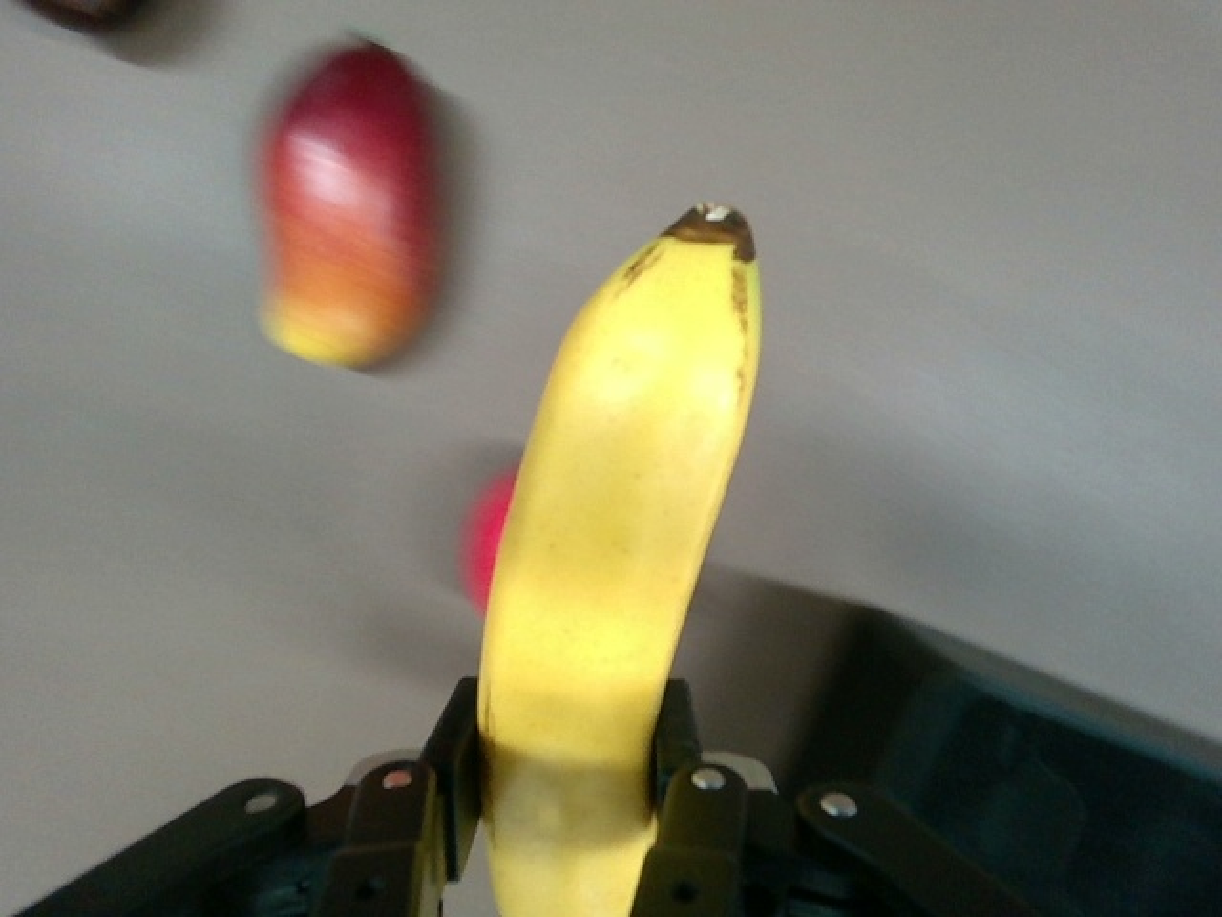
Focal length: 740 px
Toward which side of the frame must the mango be moved to get to the box near (1032, 763)? Say left or right.
right
What is the depth of the mango relative to the banana, as seen from the camera: closer or farther?
farther
The banana is the goal; which way does the box near (1032, 763) move relative to the camera: farther or closer?
closer
From the mango, which vertical direction in the image leads to the box near (1032, 763)? Say up or down.
down
Does the mango measure over 4 centimetres across?
yes
Taking the banana as the starting point, is the mango up or down in the frame?
up
When the mango is moved to the banana, does it go right or left in the photo?
right
